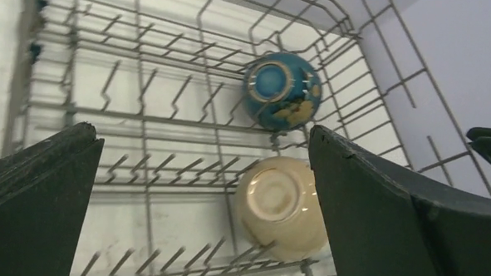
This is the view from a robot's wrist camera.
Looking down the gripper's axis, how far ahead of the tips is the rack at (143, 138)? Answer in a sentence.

The fingertips would draw level with the rack at (143, 138) after a forward move of 6.7in.

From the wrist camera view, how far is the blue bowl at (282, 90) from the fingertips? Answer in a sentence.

Distance from the claw tips to the blue bowl at (282, 90) is estimated at 13.9in.

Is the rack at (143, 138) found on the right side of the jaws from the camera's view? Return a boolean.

false

